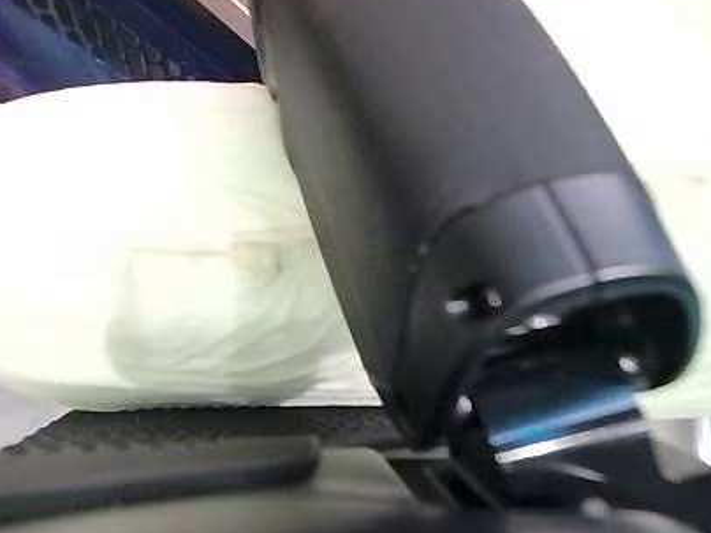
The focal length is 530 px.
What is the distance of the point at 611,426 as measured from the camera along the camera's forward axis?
6.4 cm

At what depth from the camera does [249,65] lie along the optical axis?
545mm

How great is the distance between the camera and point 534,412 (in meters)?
0.06

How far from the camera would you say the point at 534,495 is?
0.201 feet

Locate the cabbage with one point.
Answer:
(124,278)

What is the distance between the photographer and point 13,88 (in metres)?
0.55

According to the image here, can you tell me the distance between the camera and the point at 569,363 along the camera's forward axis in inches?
2.62

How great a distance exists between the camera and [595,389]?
65 mm
